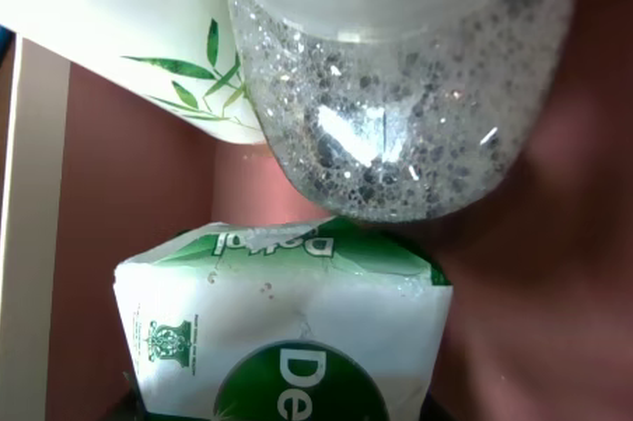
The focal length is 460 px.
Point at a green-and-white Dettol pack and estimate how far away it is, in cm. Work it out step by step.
Position in the image: (283, 316)
Edges: (133, 361), (433, 361)
Span in the image = 433 − 133 = 300 px
Physical span ≈ 4.8 cm
Depth = focal length × physical span / span in the image = 460 × 4.8 / 300 = 7.4 cm
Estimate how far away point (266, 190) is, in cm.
17.1
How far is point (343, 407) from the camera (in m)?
0.069
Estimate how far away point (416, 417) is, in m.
0.073
